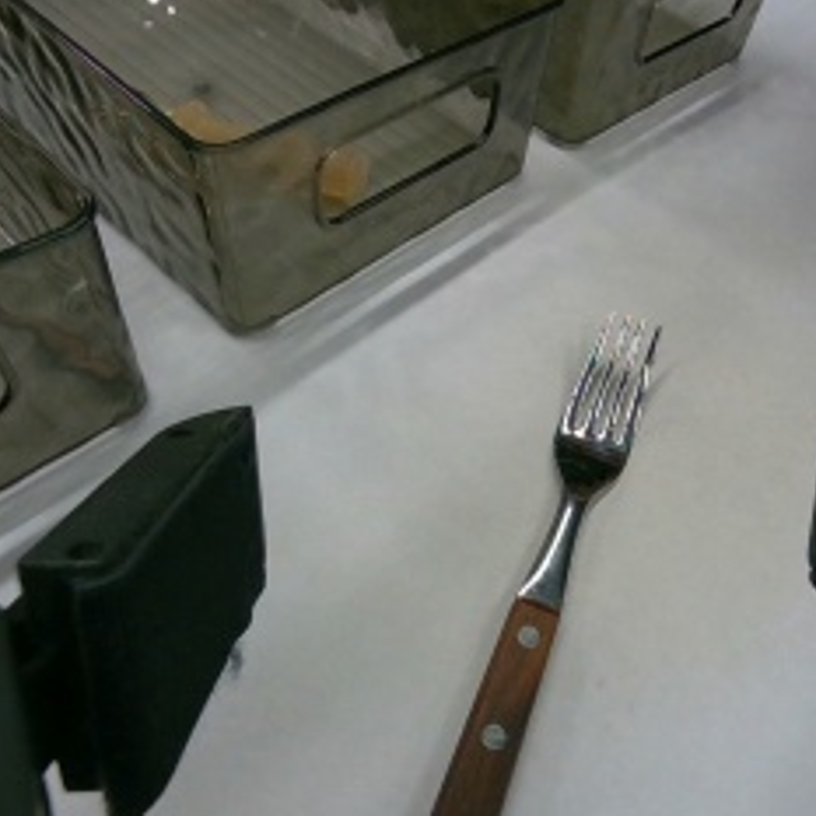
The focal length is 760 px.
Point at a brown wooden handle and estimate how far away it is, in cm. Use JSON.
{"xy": [488, 751], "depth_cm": 18.1}
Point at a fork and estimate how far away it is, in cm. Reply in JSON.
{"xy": [590, 443], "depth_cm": 24.5}
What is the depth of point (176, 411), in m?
0.237
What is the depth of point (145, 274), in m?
0.269
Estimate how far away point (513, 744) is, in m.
0.183
